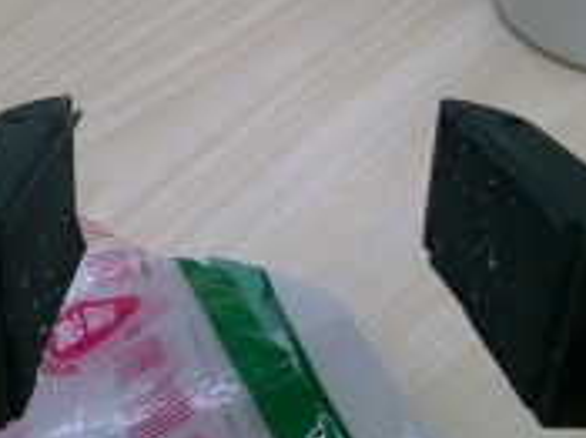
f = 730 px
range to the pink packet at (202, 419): 13.4 cm.
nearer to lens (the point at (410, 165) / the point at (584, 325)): The point at (584, 325).
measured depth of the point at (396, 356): 18.4 cm.
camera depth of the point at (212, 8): 25.4 cm.
